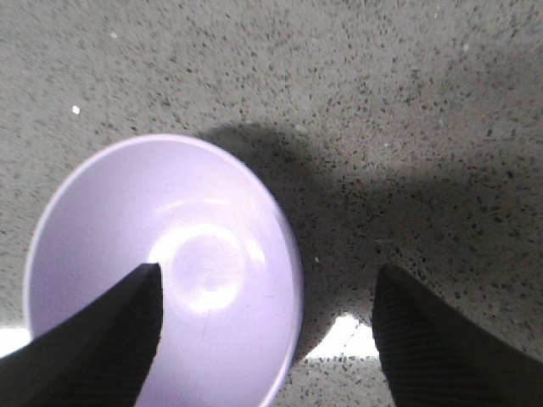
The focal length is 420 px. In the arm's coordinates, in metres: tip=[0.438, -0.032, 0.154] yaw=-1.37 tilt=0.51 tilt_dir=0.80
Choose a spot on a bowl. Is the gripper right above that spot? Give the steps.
Bowl: pixel (168, 199)
Going straight down, the gripper lands at: (303, 273)
Gap right in the image ≈ -0.079 m
Gap up in the image ≈ 0.028 m
Image right, in the arm's axes = (cos(yaw), sin(yaw)) = (cos(-1.37), sin(-1.37)) = (0.199, -0.980)
Image up, in the arm's axes = (-sin(yaw), cos(yaw)) = (0.980, 0.199)
Move = gap right × image right + gap up × image up = -0.079 × (0.199, -0.980) + 0.028 × (0.980, 0.199) = (0.012, 0.083) m
New position = tip + move = (0.438, -0.032) + (0.012, 0.083) = (0.450, 0.051) m
Distance to move = √(0.012² + 0.083²) = 0.084 m
Lined up (within 0.02 m)? 0.084 ≥ 0.02, so no
